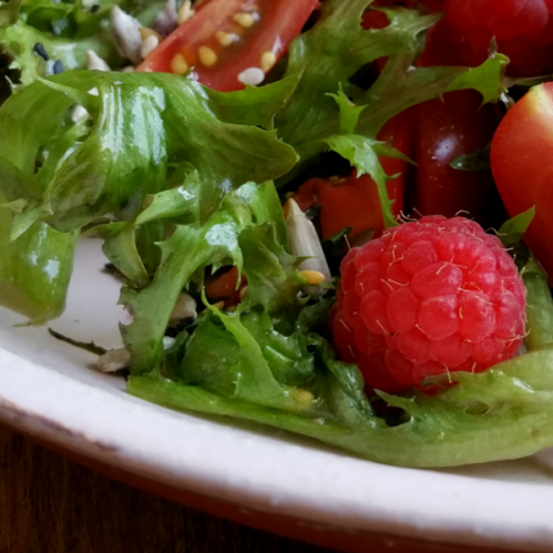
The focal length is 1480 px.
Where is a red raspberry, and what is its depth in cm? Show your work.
Pixel: (427, 302)
Opposite edges: (332, 331), (520, 279)
Size in the image = √((520 - 332)² + (331 - 279)²) = 195 px
True size ≈ 2.1 cm
Distance = focal length · true size / size in the image = 1480 · 2.1 / 195 = 15.9 cm
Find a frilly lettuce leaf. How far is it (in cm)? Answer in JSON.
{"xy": [458, 409], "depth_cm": 15.2}
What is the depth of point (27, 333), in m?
0.17
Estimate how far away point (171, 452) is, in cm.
13.4
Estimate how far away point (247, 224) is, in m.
0.16
